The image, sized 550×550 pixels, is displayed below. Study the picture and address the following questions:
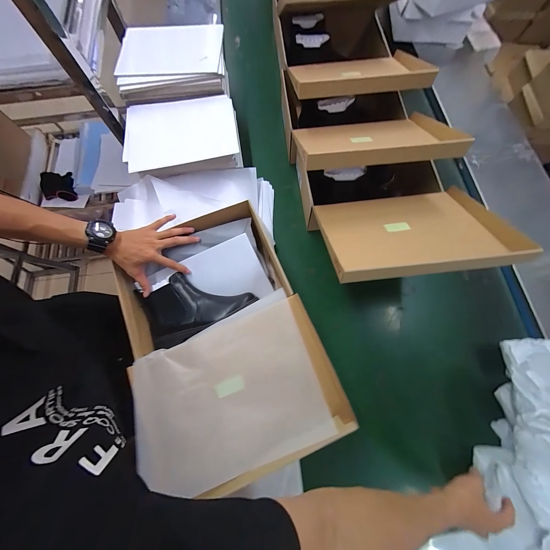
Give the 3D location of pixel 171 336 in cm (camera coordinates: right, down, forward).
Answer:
(-23.0, 13.6, 51.6)

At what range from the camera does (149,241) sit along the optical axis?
50.5 cm

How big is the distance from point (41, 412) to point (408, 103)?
120.4 cm

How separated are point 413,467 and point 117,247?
0.827 meters

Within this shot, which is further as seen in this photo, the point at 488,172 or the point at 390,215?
the point at 488,172

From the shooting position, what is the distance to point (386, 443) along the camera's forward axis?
595 mm

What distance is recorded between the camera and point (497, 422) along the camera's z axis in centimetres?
55.0

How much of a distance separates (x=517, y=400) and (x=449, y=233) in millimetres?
364

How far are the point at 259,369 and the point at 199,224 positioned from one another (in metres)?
0.356

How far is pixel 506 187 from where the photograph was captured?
743mm

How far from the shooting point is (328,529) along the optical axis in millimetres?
241

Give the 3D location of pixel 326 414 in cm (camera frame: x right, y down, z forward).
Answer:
(9.2, 24.7, 41.2)

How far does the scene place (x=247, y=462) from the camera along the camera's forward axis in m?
0.391

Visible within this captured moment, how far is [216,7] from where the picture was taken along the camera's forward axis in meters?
1.124

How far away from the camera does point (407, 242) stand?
482mm

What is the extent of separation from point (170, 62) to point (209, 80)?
1.087 feet

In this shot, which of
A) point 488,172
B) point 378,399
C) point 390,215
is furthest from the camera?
point 488,172

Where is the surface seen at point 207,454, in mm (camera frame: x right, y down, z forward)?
(-116, 305, 395)

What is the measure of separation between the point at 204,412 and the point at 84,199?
3.569 ft

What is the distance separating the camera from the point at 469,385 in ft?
2.025

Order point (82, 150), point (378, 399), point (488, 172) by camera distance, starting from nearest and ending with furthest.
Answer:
point (378, 399) → point (488, 172) → point (82, 150)

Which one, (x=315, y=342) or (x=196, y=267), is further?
(x=196, y=267)

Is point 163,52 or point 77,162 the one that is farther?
point 77,162
